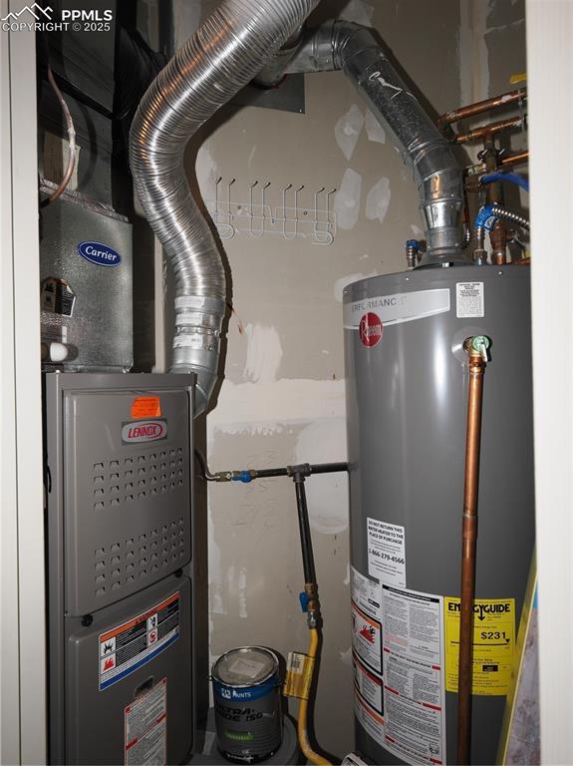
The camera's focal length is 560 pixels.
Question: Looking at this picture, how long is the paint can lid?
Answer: close to 0.17 m

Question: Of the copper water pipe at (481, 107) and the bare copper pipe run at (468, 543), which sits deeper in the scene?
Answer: I think the copper water pipe.

